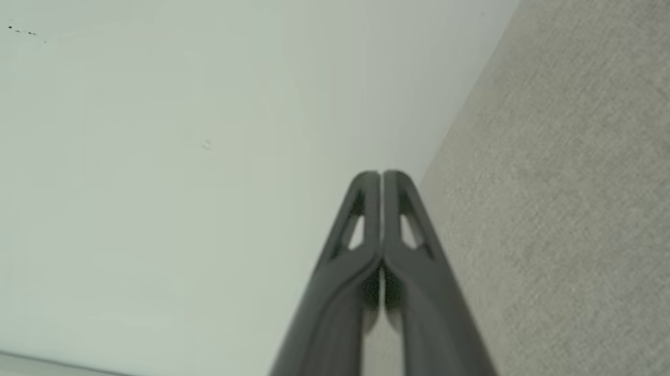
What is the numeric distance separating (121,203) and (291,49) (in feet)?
1.213

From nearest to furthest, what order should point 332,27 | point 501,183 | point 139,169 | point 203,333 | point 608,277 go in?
point 608,277 → point 501,183 → point 332,27 → point 139,169 → point 203,333

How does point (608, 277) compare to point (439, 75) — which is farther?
point (439, 75)

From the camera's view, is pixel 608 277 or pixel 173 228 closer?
pixel 608 277

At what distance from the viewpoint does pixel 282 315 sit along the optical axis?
90.9 centimetres

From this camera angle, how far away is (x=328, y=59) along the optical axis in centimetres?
61.7

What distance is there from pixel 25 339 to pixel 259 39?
77.4 centimetres

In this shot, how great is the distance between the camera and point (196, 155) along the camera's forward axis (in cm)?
71.5

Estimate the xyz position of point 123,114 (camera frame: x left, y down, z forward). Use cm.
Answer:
(28.5, -10.1, 68.2)

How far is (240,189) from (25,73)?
1.033 feet

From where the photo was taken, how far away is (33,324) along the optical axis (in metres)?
0.950

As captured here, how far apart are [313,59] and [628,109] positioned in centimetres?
46.0

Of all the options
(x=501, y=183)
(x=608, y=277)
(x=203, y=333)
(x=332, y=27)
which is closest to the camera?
(x=608, y=277)

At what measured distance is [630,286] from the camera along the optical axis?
7.20 inches

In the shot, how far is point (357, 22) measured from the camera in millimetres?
587

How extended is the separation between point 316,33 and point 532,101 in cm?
36.6

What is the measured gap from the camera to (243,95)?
654 millimetres

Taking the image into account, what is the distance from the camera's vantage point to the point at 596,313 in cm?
19.6

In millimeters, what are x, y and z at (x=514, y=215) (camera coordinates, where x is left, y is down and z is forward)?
(-103, 16, 277)

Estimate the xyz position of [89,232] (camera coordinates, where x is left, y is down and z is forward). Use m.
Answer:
(0.386, 0.069, 0.811)

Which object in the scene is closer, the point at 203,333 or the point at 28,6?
the point at 28,6

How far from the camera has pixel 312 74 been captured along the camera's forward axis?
2.068ft

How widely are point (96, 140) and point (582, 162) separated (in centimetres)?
66.4
